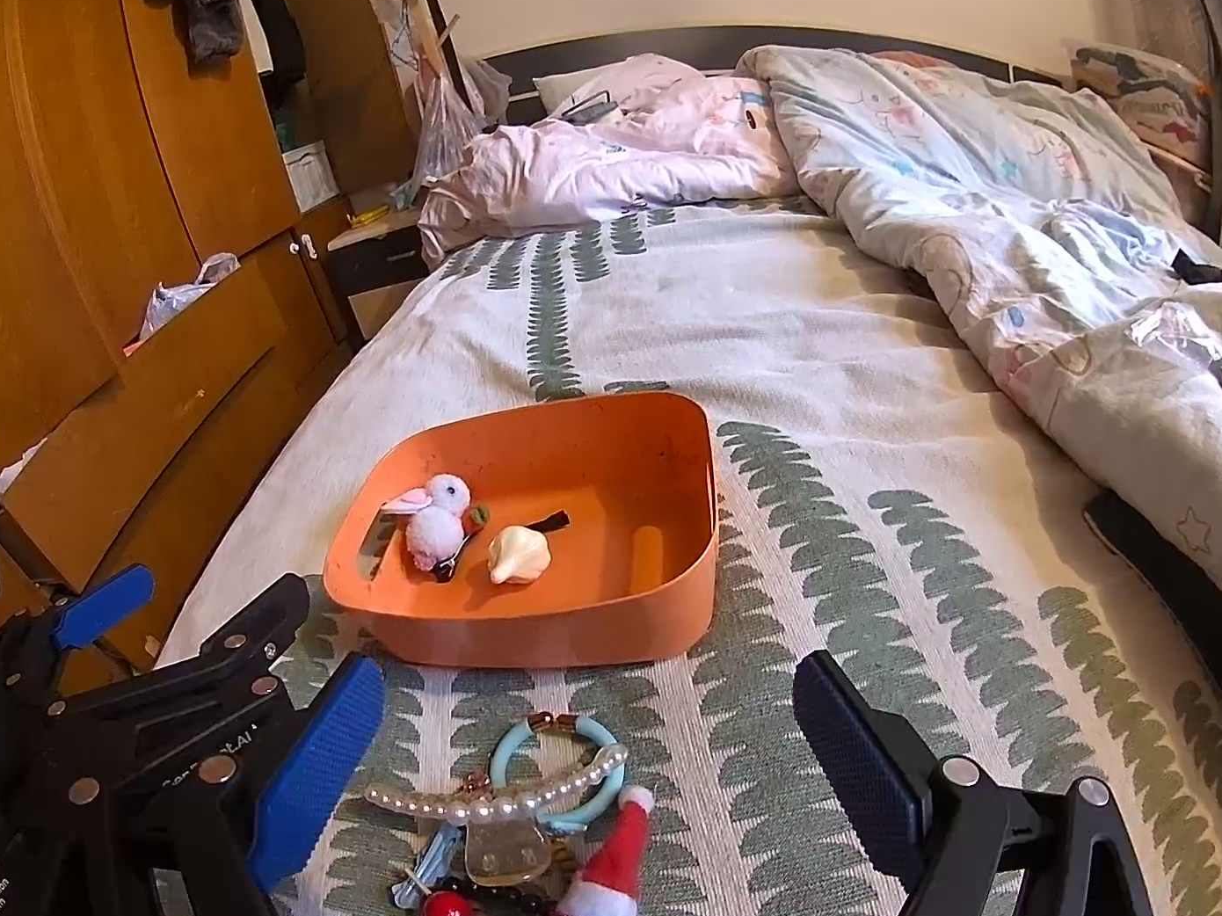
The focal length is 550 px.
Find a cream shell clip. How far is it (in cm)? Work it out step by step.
Position in the image: (518, 553)
Edge pixels: (487, 555), (550, 555)
Size in the image = 550 - 487 = 63 px
Real size ≈ 3.5 cm
Depth = focal length * real size / size in the image = 550 * 3.5 / 63 = 30.6 cm
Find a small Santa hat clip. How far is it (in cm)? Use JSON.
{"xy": [619, 860], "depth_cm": 17.1}
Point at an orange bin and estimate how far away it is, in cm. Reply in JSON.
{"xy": [684, 578], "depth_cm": 20.6}
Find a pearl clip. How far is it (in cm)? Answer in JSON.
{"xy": [498, 802], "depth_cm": 18.5}
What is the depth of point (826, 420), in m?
0.36
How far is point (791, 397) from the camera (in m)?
0.37
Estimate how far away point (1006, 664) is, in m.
0.20
